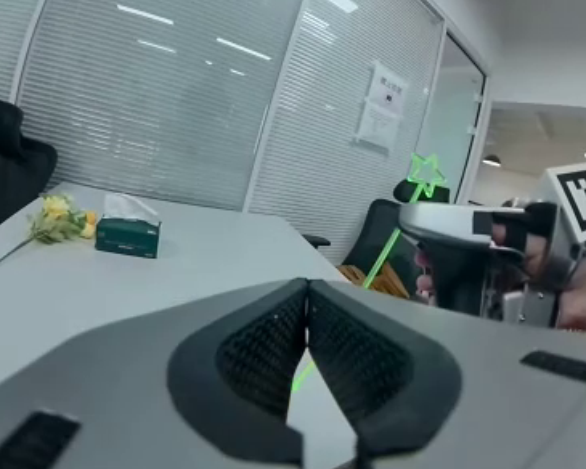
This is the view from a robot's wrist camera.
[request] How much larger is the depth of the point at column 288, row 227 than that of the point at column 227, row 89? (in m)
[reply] 0.24
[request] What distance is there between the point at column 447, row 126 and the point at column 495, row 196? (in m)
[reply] 3.21
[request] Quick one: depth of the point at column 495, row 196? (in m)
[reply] 3.65
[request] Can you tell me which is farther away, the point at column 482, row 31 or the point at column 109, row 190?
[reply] point at column 482, row 31
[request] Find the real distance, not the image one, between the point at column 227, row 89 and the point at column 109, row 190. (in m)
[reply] 0.65
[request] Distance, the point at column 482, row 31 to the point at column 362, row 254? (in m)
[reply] 2.24
